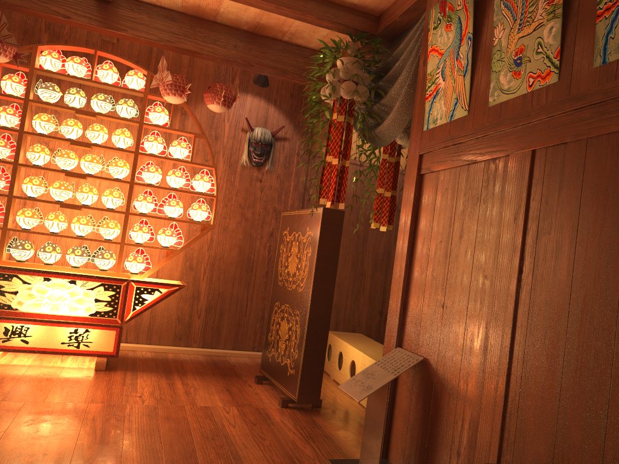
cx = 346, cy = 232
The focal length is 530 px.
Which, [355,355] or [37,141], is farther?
[37,141]

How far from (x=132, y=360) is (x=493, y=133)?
3.17m

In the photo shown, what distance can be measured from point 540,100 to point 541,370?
0.91 metres

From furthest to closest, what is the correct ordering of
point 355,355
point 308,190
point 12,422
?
point 308,190
point 355,355
point 12,422

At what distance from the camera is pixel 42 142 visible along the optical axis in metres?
4.18

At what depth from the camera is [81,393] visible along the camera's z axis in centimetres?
303

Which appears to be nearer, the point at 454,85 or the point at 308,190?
the point at 454,85

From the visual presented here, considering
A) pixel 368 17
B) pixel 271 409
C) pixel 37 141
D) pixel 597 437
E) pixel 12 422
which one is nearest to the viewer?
pixel 597 437

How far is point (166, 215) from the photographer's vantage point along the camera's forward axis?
4.51 meters

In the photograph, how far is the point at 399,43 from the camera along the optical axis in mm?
3307

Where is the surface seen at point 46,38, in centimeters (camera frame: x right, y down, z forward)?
(-236, -152, 420)

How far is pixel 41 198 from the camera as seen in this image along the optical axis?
4182mm

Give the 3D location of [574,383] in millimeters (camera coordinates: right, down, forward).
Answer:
(668, 445, 1569)

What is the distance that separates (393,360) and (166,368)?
2125 millimetres

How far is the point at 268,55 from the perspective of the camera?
4.01 meters

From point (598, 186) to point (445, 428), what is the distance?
113 cm

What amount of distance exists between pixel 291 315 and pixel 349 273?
5.45 feet

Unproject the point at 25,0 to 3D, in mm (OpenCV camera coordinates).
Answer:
(-2066, -1487, 3437)

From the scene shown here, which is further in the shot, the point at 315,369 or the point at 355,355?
the point at 355,355

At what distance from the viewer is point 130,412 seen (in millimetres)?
2809

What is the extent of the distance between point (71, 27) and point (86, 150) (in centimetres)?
98

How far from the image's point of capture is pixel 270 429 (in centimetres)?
283

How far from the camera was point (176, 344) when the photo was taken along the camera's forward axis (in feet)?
14.9
